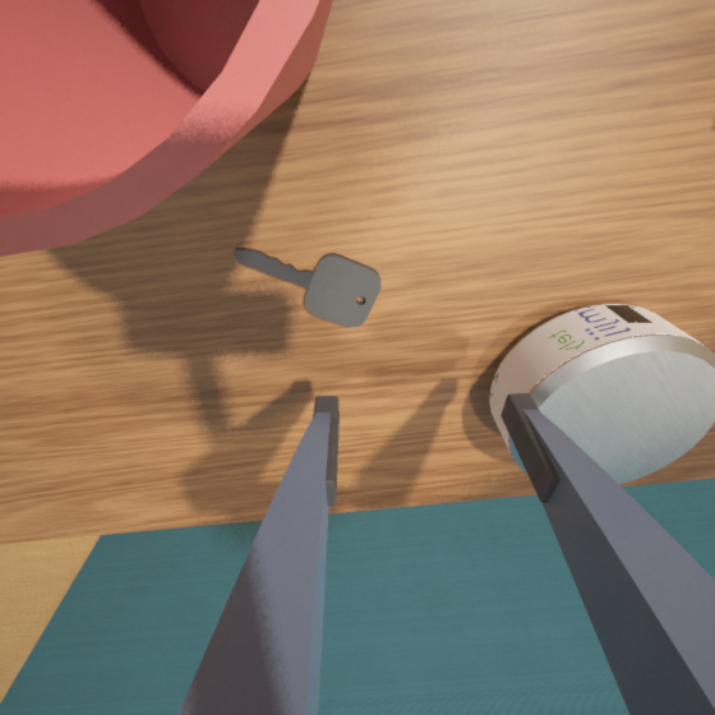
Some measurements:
estimated depth of the can seen at (613, 386):
13.6 centimetres.
nearer of the spot at (176, 307) and the spot at (572, 654):
The spot at (176, 307).
nearer item, the spot at (216, 193) vs the spot at (444, 7):
The spot at (444, 7).
camera depth of the key seen at (324, 284):
14.5 centimetres.
estimated depth of the spot at (397, 189):
13.0 centimetres.
